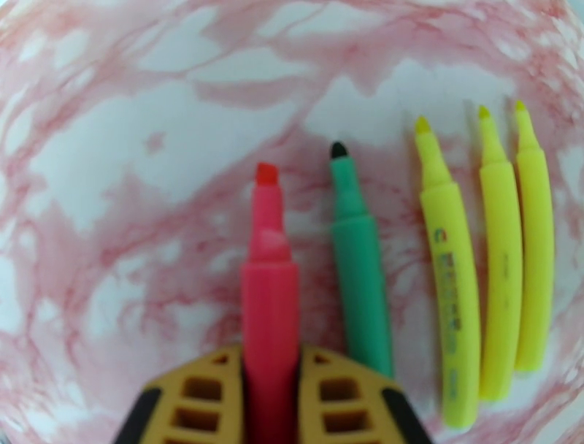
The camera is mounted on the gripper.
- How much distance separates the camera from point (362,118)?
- 0.105 metres from the camera.
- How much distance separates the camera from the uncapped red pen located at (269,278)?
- 0.076 metres from the camera.
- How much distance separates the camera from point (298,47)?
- 0.111 metres from the camera.
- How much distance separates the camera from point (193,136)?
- 0.109 metres from the camera.
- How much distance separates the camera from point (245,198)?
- 0.104 metres from the camera.
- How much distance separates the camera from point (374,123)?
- 0.105 metres from the camera.
